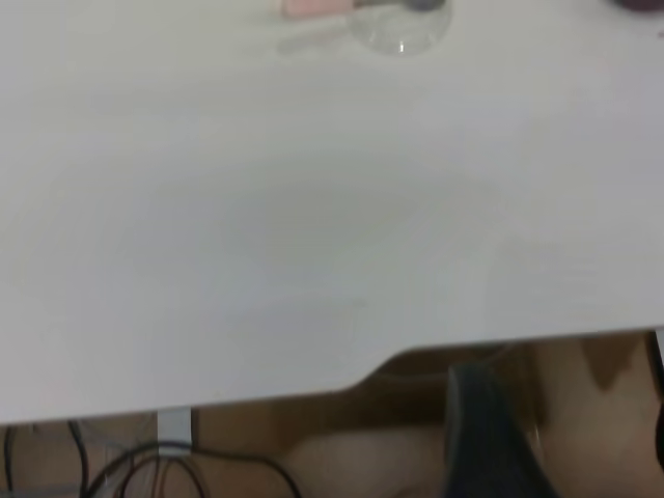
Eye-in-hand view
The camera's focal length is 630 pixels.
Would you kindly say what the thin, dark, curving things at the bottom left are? They look like cables.
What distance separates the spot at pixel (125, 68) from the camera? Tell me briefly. About 51.5 cm from the camera.
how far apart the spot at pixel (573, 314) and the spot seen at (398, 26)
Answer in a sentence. They're about 27.2 cm apart.
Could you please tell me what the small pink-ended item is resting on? The white table
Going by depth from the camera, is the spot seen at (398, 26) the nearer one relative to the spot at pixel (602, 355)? yes
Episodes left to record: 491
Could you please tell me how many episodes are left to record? 491 episodes
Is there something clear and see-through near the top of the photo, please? Yes, there is.
